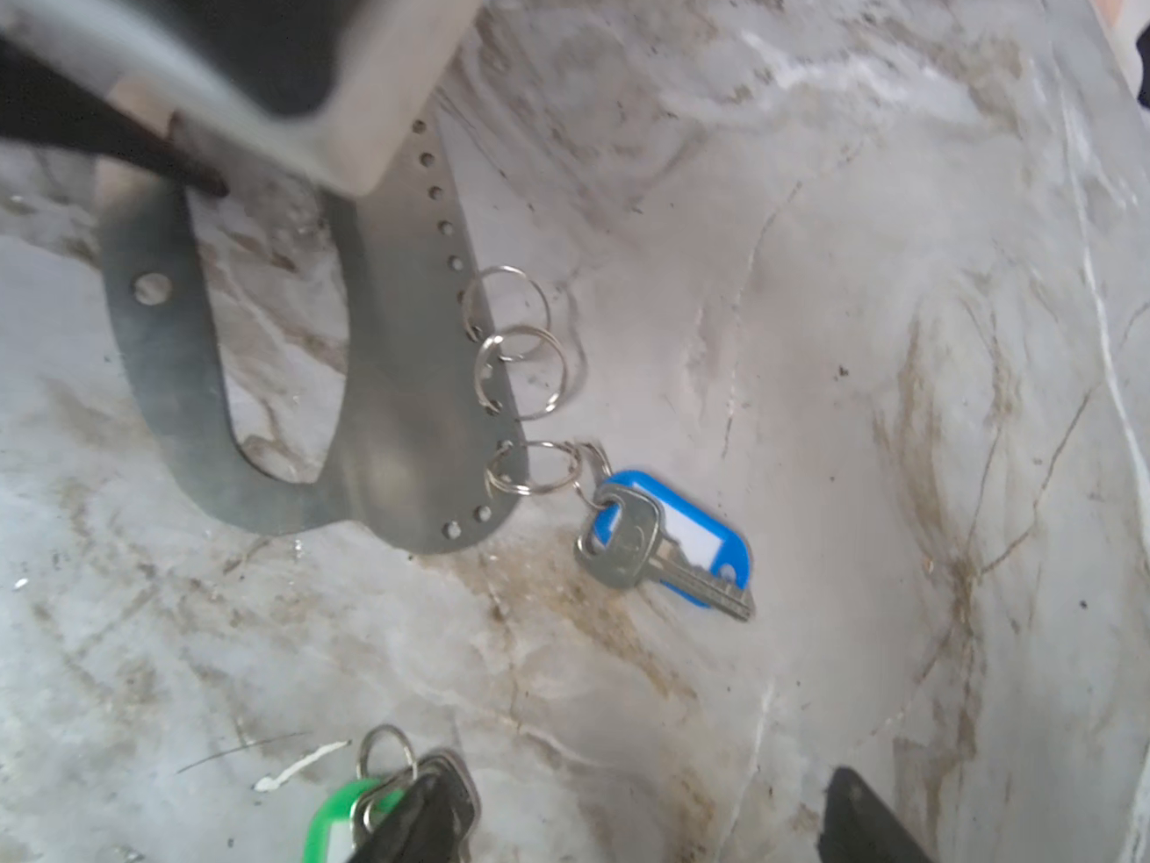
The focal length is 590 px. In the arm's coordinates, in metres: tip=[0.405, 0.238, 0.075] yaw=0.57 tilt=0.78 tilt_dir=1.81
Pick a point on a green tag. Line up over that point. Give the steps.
Green tag: at (329, 842)
Going straight down, the gripper lands at: (559, 742)
Offset right in the image ≈ -0.049 m
Offset up in the image ≈ -0.016 m
Image right, in the arm's axes = (cos(yaw), sin(yaw)) = (cos(0.57), sin(0.57)) = (0.842, 0.540)
Image up, in the arm's axes = (-sin(yaw), cos(yaw)) = (-0.540, 0.842)
Move = offset right · image right + offset up · image up = -0.049 · (0.842, 0.540) + (-0.016) · (-0.540, 0.842) = (-0.033, -0.040) m
Goal = tip + move = (0.405, 0.238) + (-0.033, -0.040) = (0.372, 0.198) m
Distance to move = √((-0.033)² + (-0.040)²) = 0.052 m
Lined up before moving (within 0.02 m)? 0.052 ≥ 0.02, so no
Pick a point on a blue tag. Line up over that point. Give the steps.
Blue tag: at (667, 536)
Going straight down, the gripper lands at: (559, 742)
Offset right in the image ≈ 0.027 m
Offset up in the image ≈ 0.048 m
Image right, in the arm's axes = (cos(yaw), sin(yaw)) = (cos(0.57), sin(0.57)) = (0.842, 0.540)
Image up, in the arm's axes = (-sin(yaw), cos(yaw)) = (-0.540, 0.842)
Move = offset right · image right + offset up · image up = 0.027 · (0.842, 0.540) + 0.048 · (-0.540, 0.842) = (-0.003, 0.055) m
Goal = tip + move = (0.405, 0.238) + (-0.003, 0.055) = (0.402, 0.293) m
Distance to move = √((-0.003)² + 0.055²) = 0.055 m
Lined up before moving (within 0.02 m)? 0.055 ≥ 0.02, so no
